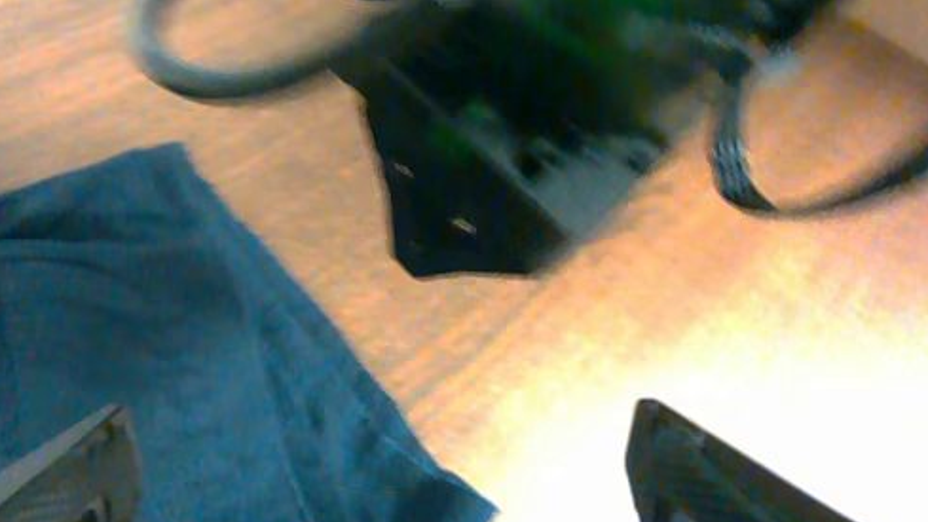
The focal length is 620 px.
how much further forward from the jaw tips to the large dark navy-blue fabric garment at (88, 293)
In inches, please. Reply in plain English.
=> Along the tool axis, the large dark navy-blue fabric garment at (88, 293) sits beyond the tool tip by 7 inches.
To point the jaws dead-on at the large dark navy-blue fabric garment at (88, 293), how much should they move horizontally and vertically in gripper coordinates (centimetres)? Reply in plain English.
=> The alignment correction needed for the large dark navy-blue fabric garment at (88, 293) in the end effector's frame is 14 centimetres left and 8 centimetres down.
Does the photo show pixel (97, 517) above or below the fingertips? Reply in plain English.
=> In the photo, pixel (97, 517) is below the fingertips.
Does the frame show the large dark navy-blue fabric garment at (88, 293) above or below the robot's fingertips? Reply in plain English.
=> The large dark navy-blue fabric garment at (88, 293) appears above the robot's fingertips in the frame.
